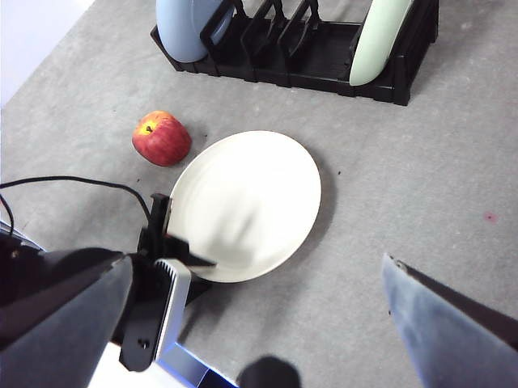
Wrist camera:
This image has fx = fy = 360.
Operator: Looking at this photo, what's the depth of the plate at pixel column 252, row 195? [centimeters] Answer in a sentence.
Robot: The estimated depth of the plate at pixel column 252, row 195 from the camera is 46.2 cm.
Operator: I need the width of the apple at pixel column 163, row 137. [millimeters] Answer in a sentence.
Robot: To fit around the apple at pixel column 163, row 137, the fingers should spread 77 mm.
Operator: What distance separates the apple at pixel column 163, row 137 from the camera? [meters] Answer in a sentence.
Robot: Looking through the camera, the apple at pixel column 163, row 137 is about 0.488 m away.
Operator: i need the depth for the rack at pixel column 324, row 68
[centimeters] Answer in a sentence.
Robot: Relative to the camera, the rack at pixel column 324, row 68 sits at a depth of 50.8 cm.
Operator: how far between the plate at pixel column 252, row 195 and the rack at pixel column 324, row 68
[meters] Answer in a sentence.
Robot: As the crow flies, the plate at pixel column 252, row 195 to the rack at pixel column 324, row 68 is 0.207 m.
